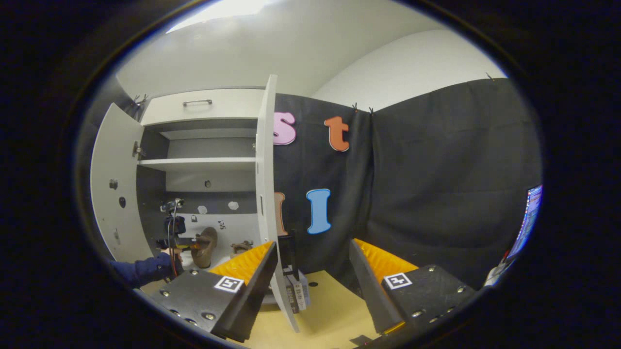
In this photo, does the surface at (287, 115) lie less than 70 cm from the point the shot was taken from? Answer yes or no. No.
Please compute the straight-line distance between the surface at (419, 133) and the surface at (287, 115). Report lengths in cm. 85 cm.
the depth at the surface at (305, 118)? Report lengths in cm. 93 cm.
